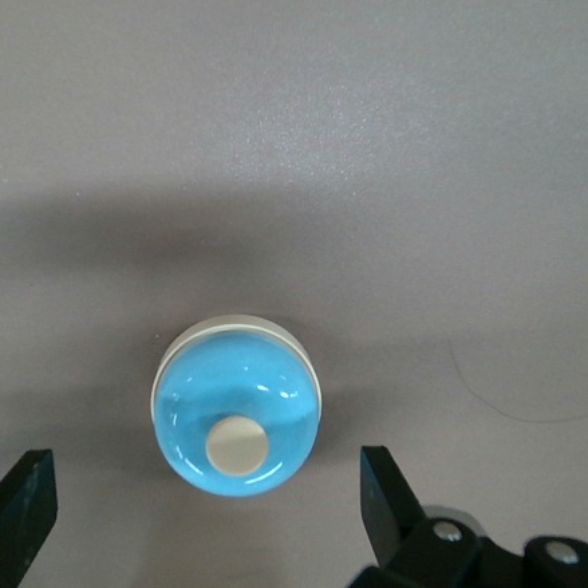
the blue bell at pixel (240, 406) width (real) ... 6.0 cm
